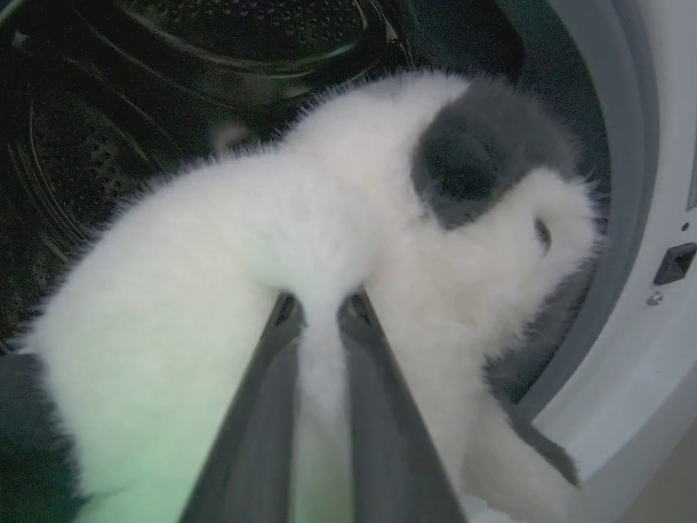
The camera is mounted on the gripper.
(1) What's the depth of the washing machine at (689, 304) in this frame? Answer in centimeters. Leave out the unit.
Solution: 20.1
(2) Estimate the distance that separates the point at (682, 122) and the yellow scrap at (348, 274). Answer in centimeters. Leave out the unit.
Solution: not in this picture
